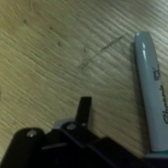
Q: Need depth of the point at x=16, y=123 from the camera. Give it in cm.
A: 18.1 cm
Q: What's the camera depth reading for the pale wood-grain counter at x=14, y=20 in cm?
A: 19.2 cm
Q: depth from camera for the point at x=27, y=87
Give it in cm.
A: 18.3 cm
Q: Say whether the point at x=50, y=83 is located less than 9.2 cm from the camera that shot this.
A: no
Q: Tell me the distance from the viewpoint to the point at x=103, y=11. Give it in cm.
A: 18.2 cm
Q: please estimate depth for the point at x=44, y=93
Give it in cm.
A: 18.1 cm
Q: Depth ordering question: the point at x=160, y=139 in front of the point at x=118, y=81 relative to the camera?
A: yes
